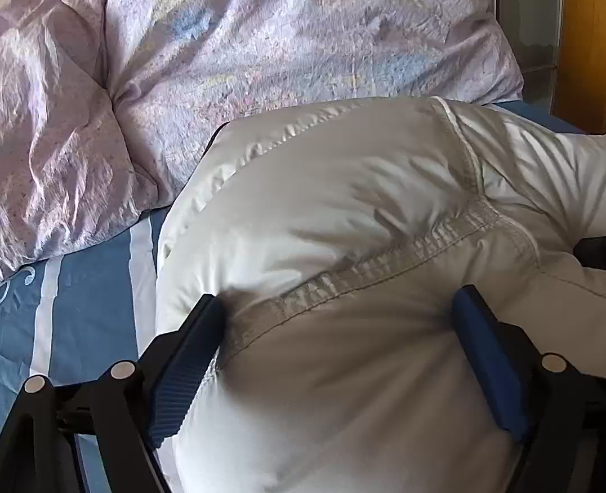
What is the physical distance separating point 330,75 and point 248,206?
27.6 centimetres

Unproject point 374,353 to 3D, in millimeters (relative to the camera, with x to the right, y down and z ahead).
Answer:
(21, 33, 101)

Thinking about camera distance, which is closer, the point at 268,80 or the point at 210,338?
the point at 210,338

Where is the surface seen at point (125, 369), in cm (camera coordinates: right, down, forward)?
(-4.4, 3.1, 7.5)

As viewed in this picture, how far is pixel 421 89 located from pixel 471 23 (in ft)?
0.482

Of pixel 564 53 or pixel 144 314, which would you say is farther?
pixel 564 53

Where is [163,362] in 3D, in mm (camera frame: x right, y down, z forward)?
(-36, 30, 81)

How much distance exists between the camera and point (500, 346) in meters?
0.077

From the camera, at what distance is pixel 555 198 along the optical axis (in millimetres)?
138

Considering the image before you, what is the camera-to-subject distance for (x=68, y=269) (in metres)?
0.330

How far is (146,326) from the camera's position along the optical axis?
264 millimetres

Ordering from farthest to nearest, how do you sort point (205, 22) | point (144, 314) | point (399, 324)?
point (205, 22) > point (144, 314) > point (399, 324)

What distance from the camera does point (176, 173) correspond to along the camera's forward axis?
366mm

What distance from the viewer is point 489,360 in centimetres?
7.9

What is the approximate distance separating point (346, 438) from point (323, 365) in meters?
0.023

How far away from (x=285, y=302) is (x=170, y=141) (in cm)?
30.2

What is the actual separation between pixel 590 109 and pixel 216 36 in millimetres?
1451

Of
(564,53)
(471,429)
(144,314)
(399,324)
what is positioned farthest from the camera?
(564,53)

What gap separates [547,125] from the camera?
0.387 metres

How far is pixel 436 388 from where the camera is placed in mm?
91

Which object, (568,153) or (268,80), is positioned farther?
(268,80)

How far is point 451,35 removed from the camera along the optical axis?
1.191ft

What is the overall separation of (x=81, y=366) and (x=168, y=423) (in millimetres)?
233
